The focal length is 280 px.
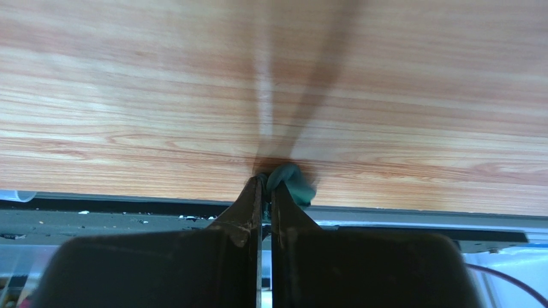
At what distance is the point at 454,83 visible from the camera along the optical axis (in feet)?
0.285

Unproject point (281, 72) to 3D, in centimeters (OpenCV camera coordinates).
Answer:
(0.3, -2.4, 8.3)

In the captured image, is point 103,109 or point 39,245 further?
point 39,245

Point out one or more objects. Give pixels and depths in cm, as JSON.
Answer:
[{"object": "blurred disc", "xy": [294, 185], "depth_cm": 14.4}]

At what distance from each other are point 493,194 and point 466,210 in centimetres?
3.6

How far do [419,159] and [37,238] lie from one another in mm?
326

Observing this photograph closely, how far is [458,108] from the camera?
0.098 metres

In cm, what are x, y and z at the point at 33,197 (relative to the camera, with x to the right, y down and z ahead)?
(-16.3, 3.0, 18.7)

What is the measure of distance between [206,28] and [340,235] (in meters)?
0.060

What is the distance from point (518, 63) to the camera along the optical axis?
0.080 meters

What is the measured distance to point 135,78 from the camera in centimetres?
8.4

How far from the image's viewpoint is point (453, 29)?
0.228 ft

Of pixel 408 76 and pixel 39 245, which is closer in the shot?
pixel 408 76

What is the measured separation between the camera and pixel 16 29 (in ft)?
0.226

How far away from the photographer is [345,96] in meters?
0.093

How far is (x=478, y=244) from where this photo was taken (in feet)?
0.997

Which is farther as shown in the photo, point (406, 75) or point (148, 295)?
point (406, 75)

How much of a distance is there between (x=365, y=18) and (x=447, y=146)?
0.085 m
